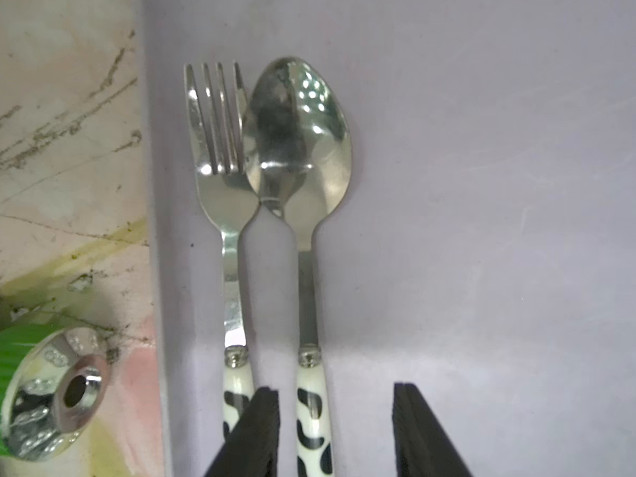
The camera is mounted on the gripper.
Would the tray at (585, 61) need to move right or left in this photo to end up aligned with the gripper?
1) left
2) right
1
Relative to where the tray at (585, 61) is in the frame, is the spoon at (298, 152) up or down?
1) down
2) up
1
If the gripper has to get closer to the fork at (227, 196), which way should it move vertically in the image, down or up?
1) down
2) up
2
